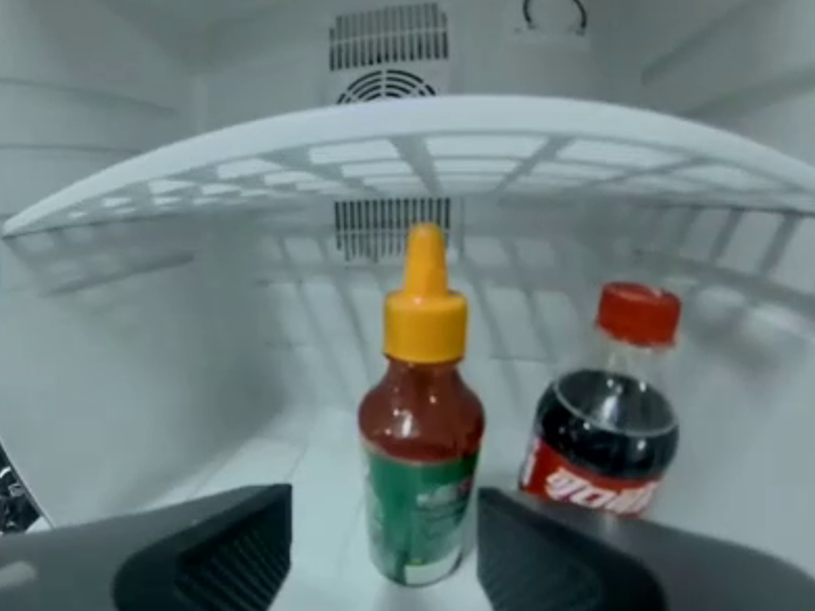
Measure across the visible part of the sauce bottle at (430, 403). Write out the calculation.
Real size ≈ 4.7 cm
Edge pixels: (360, 410), (478, 399)
Apparent size = √((478 - 360)² + (410 - 399)²) = 119 px
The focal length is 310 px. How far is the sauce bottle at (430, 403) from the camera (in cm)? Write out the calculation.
Distance from the camera = focal length × real size / apparent size = 310 × 4.7 / 119 = 12.2 cm
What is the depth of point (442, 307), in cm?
10.2
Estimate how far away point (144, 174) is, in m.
0.070
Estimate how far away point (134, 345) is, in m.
0.199
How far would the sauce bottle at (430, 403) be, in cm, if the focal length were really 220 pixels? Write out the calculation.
Distance from the camera = focal length × real size / apparent size = 220 × 4.7 / 119 = 8.7 cm
